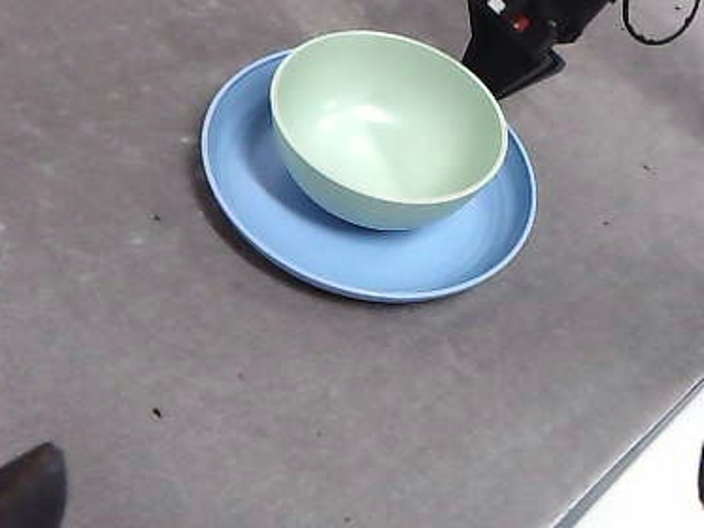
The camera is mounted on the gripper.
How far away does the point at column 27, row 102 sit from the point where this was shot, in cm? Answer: The point at column 27, row 102 sits about 50.9 cm away.
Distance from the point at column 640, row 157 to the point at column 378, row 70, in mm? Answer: About 211 mm.
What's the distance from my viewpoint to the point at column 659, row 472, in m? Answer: That's 0.431 m.
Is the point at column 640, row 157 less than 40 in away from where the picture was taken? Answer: yes
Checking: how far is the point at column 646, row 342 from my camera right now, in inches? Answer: Close to 19.3 in.
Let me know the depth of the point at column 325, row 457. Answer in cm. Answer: I'd estimate 39.4 cm.
